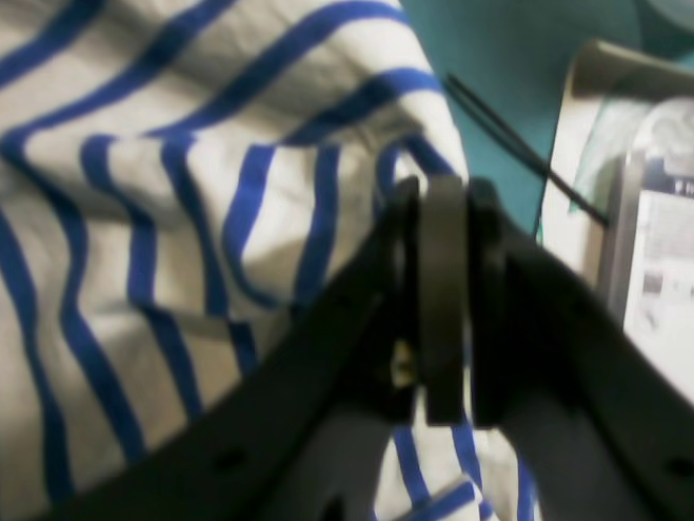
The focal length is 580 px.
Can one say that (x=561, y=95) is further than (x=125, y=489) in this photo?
Yes

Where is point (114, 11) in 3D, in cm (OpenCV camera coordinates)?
(-5.5, -6.1, 15.2)

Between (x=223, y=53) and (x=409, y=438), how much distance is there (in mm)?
123

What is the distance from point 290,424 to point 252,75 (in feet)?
0.338

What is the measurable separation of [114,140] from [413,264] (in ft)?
0.310

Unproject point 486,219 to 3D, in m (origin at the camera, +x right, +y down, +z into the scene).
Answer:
(0.023, -0.007, 0.093)

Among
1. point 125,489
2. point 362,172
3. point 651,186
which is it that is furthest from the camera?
point 651,186

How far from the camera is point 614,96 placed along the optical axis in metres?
0.188

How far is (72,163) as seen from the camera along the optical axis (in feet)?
0.503

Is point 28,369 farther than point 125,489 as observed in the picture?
Yes

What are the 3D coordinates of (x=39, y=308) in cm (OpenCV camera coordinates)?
(-7.6, 1.2, 16.4)

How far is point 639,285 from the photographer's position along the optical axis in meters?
0.178

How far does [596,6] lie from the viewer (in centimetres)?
18.4

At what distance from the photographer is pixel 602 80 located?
186 millimetres

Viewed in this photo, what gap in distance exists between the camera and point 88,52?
0.517ft

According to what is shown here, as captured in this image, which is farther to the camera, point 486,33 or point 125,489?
point 486,33

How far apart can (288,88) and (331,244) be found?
3.8 centimetres

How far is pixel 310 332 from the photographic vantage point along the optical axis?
0.263 ft

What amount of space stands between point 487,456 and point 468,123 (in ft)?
0.361

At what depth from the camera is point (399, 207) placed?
100 millimetres

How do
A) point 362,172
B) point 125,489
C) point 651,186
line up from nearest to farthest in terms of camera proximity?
1. point 125,489
2. point 362,172
3. point 651,186

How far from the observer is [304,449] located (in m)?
0.063

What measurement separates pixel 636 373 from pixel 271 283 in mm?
92
